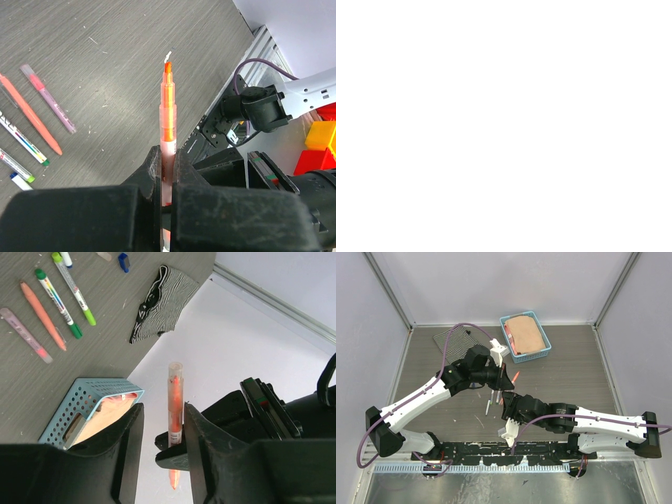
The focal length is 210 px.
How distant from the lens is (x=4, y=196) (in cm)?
28.7

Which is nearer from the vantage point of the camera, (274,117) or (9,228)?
(9,228)

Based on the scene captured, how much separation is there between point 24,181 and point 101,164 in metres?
0.112

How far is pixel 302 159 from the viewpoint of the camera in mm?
692

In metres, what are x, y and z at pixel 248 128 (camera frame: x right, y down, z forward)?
(0.214, 0.006, 0.551)

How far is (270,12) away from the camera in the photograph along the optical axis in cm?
58.1

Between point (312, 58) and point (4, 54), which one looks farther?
point (312, 58)

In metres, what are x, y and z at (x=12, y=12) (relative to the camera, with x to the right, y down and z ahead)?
(-0.223, -0.163, 0.299)

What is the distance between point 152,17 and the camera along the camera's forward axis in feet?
1.379

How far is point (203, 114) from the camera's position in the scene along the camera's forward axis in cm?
48.4

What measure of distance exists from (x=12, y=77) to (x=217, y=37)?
17.18 inches

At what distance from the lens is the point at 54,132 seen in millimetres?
322

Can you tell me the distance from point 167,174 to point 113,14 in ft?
1.174

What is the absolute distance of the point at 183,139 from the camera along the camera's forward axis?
45.2 cm

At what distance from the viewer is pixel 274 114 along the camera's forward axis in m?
0.394

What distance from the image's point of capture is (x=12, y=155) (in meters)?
0.293

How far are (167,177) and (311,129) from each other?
2.635ft

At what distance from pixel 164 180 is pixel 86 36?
324 millimetres

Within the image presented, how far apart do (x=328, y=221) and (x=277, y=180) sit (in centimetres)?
4.5

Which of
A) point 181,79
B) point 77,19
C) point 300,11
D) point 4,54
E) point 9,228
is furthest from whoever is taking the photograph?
point 300,11

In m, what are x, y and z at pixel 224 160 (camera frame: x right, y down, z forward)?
(0.047, 0.029, 0.174)

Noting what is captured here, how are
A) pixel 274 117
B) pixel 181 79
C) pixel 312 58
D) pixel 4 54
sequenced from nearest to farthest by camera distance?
pixel 4 54
pixel 274 117
pixel 181 79
pixel 312 58

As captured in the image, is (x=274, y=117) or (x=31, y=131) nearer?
(x=31, y=131)
